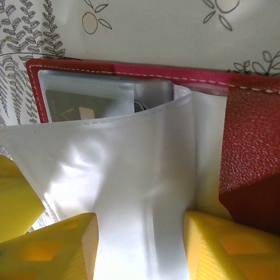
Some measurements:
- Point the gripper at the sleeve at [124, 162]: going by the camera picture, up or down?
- Up
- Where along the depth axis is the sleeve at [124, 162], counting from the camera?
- 8.4 centimetres
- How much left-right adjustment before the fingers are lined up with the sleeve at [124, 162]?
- Left 0.6 centimetres
